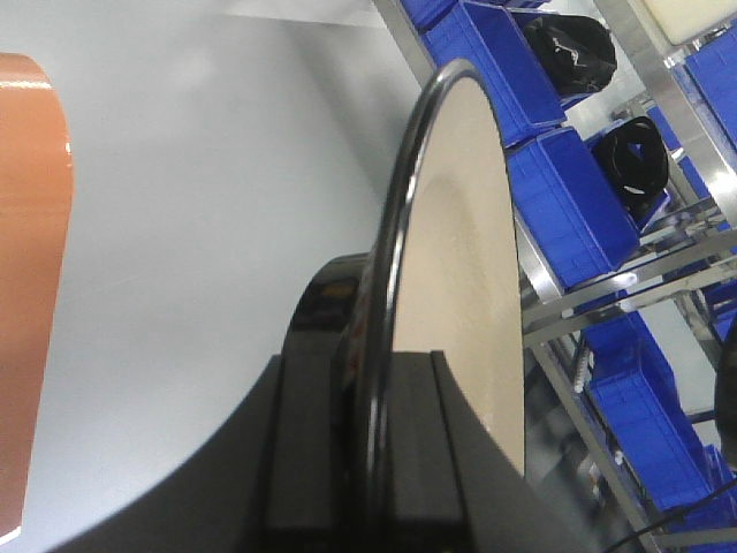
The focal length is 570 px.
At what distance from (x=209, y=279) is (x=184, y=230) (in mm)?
126

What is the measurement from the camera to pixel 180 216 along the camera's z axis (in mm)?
1331

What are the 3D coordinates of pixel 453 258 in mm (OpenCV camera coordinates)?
(37, 3, 219)

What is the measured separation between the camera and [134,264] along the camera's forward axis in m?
1.205

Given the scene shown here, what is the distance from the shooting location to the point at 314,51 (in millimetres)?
2037

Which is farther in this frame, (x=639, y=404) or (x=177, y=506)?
(x=639, y=404)

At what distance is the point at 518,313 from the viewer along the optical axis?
27.7 centimetres

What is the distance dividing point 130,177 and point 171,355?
0.411 meters

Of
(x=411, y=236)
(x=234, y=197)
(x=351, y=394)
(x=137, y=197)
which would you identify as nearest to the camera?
(x=351, y=394)

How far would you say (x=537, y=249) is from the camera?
1634mm

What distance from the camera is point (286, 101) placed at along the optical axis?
178.7 cm

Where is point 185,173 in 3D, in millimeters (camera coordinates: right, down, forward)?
(-418, -190, 1391)

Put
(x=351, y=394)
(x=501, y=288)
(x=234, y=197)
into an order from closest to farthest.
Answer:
(x=351, y=394) < (x=501, y=288) < (x=234, y=197)

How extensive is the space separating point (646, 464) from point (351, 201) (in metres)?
1.171

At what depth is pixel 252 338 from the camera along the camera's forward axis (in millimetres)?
1338

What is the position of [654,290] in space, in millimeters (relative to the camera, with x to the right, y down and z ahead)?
(739, 99, 1421)

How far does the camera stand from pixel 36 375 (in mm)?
372

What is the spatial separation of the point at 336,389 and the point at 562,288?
1625 millimetres

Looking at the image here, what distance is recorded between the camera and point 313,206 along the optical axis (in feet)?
5.505

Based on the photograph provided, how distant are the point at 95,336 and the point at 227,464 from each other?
113.8 centimetres

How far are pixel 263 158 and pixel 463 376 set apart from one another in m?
1.440

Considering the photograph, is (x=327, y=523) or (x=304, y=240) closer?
(x=327, y=523)

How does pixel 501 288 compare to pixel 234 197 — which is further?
pixel 234 197
